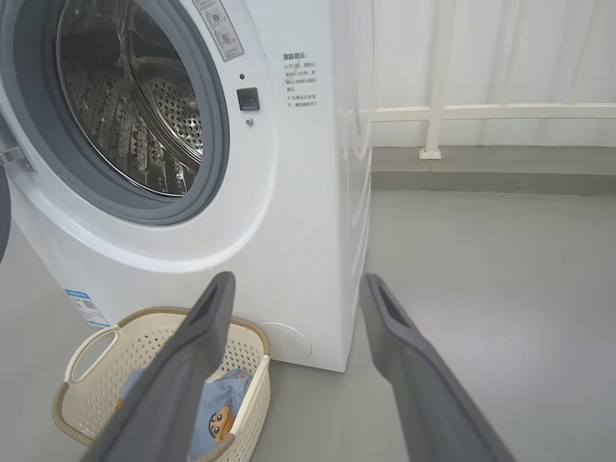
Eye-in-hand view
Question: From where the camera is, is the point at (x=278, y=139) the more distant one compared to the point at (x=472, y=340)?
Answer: no

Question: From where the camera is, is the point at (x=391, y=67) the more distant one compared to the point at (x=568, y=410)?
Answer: yes

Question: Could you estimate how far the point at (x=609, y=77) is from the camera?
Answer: approx. 100.7 cm

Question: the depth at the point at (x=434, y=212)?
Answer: approx. 101.8 cm

